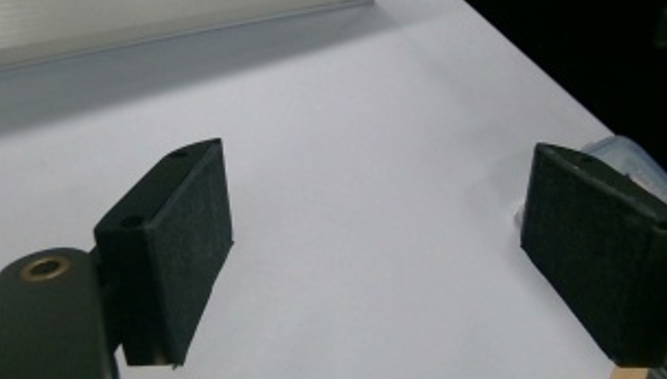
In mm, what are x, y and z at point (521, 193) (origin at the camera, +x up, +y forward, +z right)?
(-3, 340, 136)

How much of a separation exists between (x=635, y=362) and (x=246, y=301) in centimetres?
15.9

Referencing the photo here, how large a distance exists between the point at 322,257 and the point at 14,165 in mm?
142

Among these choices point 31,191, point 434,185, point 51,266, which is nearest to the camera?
point 51,266

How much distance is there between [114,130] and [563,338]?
27.0cm

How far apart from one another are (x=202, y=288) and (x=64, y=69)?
0.669ft

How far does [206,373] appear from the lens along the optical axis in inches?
7.29

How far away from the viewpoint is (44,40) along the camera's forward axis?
234 millimetres

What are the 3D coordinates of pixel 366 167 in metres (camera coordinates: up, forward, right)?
(0.013, 0.291, 0.020)

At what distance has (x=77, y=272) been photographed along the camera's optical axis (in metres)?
0.070

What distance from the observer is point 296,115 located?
294 mm

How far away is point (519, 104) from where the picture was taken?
0.423 metres

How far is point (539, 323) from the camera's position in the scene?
0.893ft

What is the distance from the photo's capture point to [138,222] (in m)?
0.075

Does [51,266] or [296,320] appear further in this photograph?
[296,320]

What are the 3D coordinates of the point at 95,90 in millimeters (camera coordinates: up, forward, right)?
(50, 243, -121)

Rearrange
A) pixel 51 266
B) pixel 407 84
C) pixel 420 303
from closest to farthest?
pixel 51 266 → pixel 420 303 → pixel 407 84

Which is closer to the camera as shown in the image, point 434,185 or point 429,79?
point 434,185

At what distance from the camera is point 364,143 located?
0.303 m

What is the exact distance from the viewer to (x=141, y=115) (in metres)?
0.246

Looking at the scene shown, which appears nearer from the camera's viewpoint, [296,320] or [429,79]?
[296,320]

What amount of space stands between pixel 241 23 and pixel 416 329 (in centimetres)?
22.6

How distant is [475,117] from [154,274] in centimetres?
34.2
